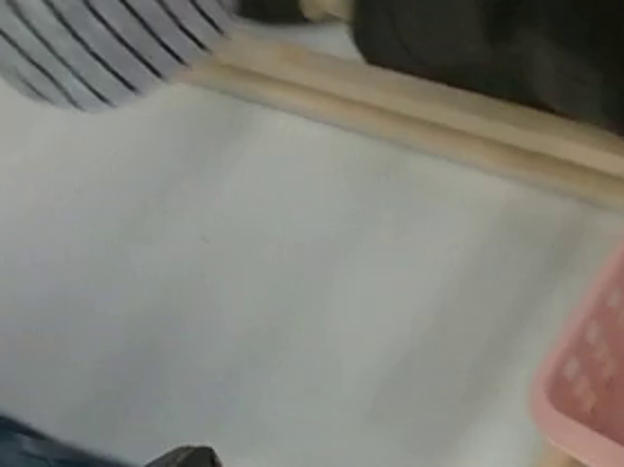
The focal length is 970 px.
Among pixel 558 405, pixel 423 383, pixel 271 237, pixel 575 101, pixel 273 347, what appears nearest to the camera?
pixel 558 405

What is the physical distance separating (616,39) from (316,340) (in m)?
0.190

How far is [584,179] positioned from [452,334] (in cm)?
8.9

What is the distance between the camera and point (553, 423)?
0.300 meters

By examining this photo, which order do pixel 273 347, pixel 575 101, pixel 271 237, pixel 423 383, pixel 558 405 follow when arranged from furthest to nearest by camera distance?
pixel 271 237 > pixel 273 347 > pixel 423 383 > pixel 575 101 > pixel 558 405

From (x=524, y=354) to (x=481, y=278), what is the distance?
44mm

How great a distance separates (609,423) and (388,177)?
17.2 cm

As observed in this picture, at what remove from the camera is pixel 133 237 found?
52.1cm

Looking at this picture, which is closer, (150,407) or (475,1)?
(475,1)

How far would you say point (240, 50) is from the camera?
0.513 metres

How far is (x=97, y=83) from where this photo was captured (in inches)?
9.26

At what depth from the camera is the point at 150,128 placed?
0.555 meters

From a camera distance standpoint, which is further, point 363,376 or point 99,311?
point 99,311

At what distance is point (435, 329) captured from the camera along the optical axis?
428 millimetres

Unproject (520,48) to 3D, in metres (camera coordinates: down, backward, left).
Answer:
(-0.071, -0.372, -0.080)

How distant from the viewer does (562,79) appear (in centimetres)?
36.7

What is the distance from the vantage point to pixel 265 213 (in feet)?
1.630

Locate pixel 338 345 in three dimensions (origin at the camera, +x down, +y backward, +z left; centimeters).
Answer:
(5.1, -44.3, -1.3)

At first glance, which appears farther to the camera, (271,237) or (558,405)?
(271,237)

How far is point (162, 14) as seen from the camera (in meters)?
0.236

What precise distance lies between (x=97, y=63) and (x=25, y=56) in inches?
0.59

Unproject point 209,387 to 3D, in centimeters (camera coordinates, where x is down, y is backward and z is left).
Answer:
(7.2, -45.8, 4.6)

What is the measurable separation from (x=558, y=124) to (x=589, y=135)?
0.015m
